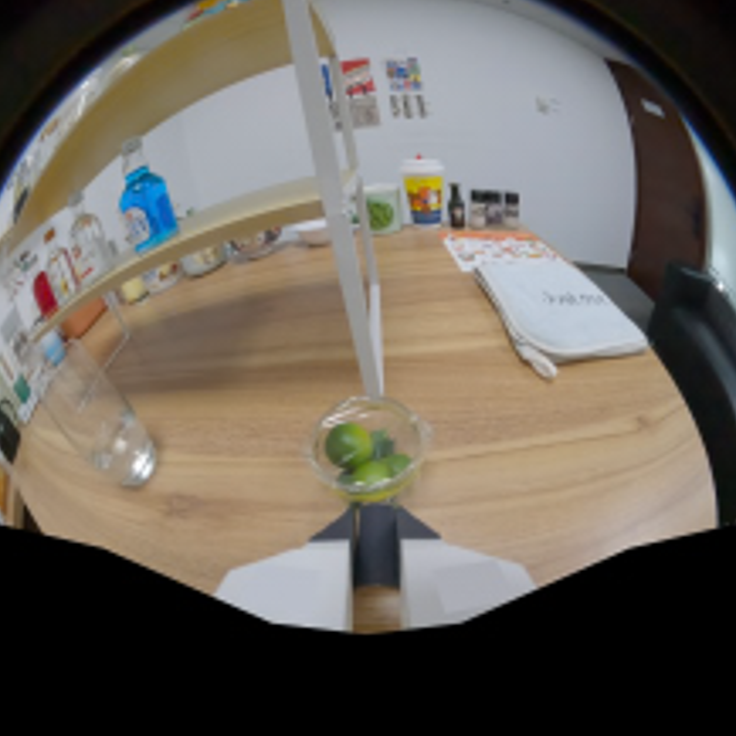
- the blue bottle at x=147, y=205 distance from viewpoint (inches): 5.2
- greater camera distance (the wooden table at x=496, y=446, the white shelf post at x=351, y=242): wooden table
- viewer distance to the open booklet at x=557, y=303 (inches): 10.8
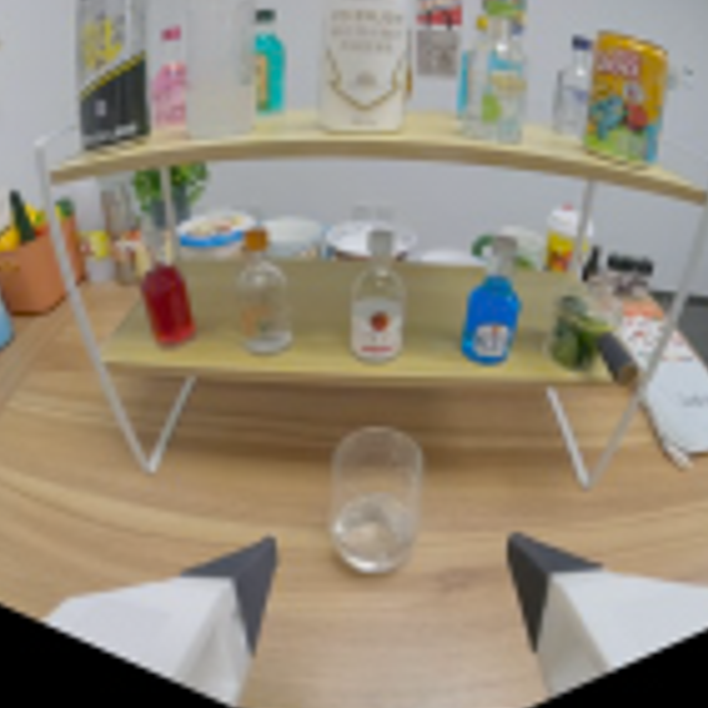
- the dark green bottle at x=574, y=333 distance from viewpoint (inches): 12.1
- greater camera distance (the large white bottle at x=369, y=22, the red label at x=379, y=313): red label
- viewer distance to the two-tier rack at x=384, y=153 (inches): 9.0
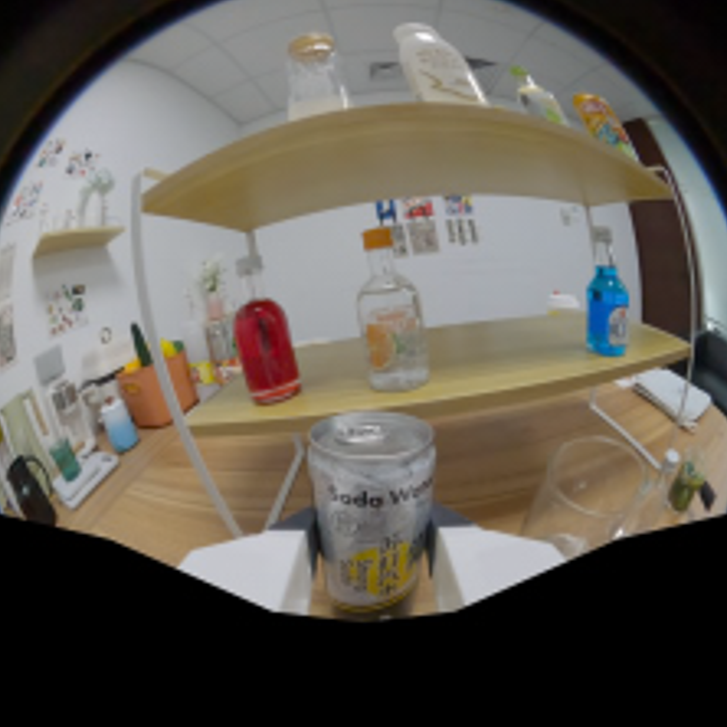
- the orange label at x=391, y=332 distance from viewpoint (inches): 6.3
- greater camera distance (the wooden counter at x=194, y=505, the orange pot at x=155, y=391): orange pot
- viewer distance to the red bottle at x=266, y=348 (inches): 6.8
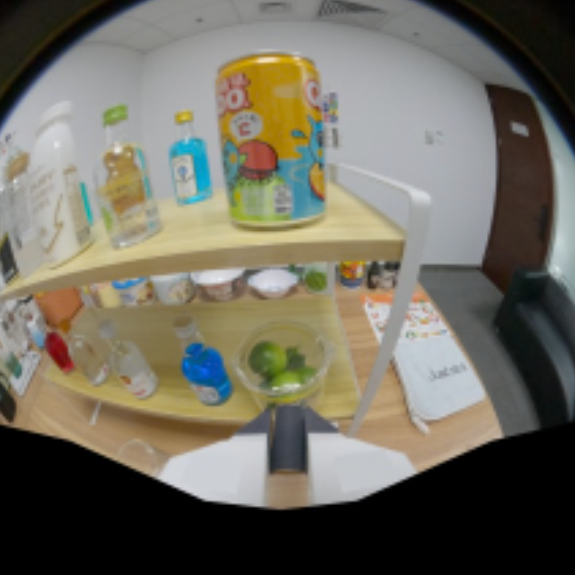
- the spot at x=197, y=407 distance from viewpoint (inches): 8.1
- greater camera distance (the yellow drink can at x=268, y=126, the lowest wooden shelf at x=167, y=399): lowest wooden shelf
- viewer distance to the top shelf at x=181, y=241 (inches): 4.6
